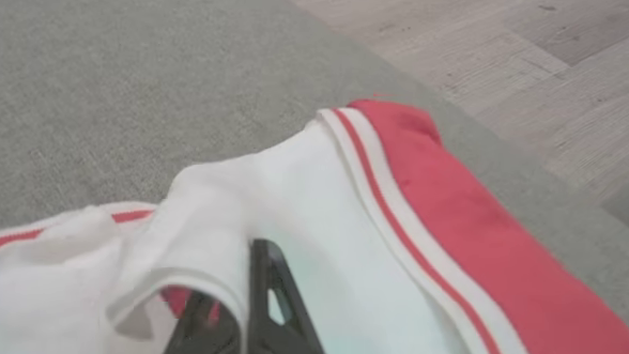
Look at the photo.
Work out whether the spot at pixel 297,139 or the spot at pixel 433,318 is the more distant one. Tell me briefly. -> The spot at pixel 297,139 is the more distant one.
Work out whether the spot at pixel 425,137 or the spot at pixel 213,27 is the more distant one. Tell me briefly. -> The spot at pixel 213,27 is the more distant one.
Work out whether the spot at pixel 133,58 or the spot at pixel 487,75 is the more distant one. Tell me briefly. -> The spot at pixel 487,75 is the more distant one.
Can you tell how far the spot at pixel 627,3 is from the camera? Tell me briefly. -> Approximately 121.9 centimetres.
